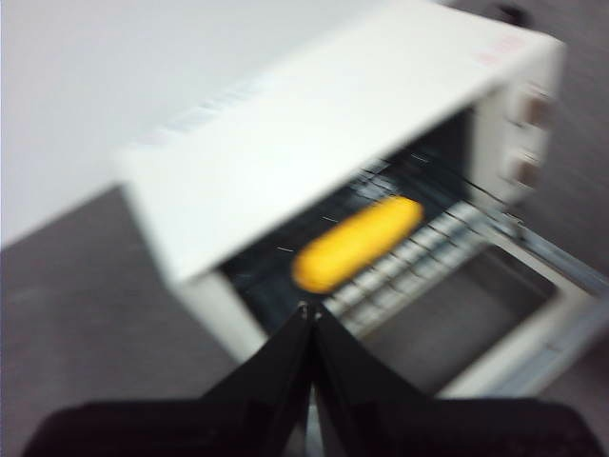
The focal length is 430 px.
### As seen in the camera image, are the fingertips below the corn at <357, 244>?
yes

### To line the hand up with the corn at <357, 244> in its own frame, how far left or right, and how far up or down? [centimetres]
4.0 centimeters to the right, 7.8 centimeters down

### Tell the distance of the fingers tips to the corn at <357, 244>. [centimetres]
27.0 centimeters

